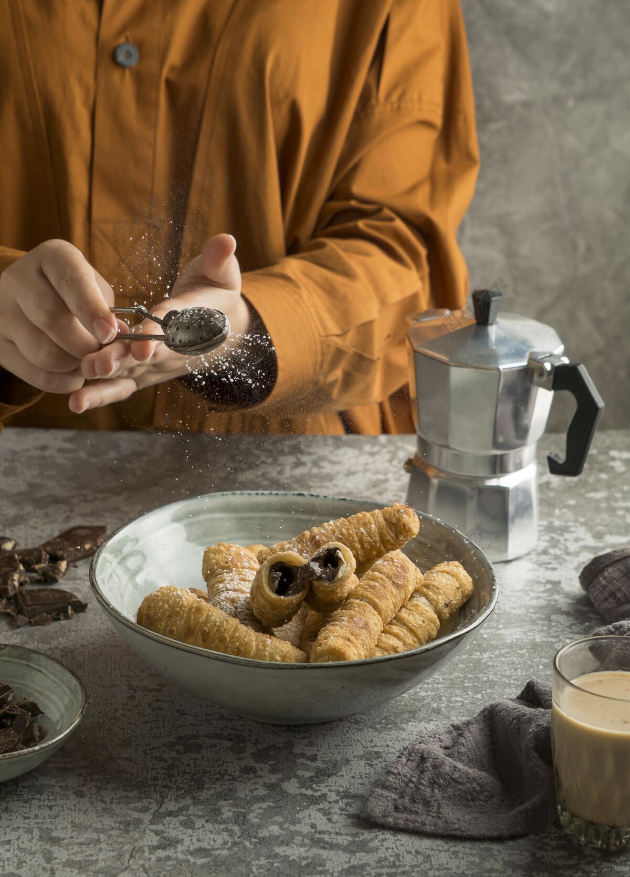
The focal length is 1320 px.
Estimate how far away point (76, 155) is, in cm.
116.9
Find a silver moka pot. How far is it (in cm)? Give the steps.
Pixel: (489, 418)
Opposite edges: (489, 289), (492, 557)
Size in the image = √((492 - 489)² + (557 - 289)²) = 268 px
Physical size ≈ 18.3 cm
Distance = focal length × physical size / size in the image = 1320 × 18.3 / 268 = 90.1 cm
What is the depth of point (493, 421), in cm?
88.5
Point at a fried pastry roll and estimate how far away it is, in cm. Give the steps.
Pixel: (209, 627)
Opposite edges: (141, 604), (304, 660)
Size in the image = √((304 - 141)² + (660 - 604)²) = 172 px
Physical size ≈ 9.1 cm
Distance = focal length × physical size / size in the image = 1320 × 9.1 / 172 = 69.8 cm
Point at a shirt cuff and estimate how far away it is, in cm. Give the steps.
Pixel: (285, 331)
Opposite edges: (269, 268), (302, 394)
Size in the image = √((302 - 269)² + (394 - 268)²) = 130 px
Physical size ≈ 10.7 cm
Distance = focal length × physical size / size in the image = 1320 × 10.7 / 130 = 108.6 cm
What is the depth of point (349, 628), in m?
0.69
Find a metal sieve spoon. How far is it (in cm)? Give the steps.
Pixel: (183, 329)
Opposite edges: (111, 311), (229, 332)
Size in the image = √((229 - 111)² + (332 - 311)²) = 120 px
Physical size ≈ 7.6 cm
Distance = focal length × physical size / size in the image = 1320 × 7.6 / 120 = 83.6 cm
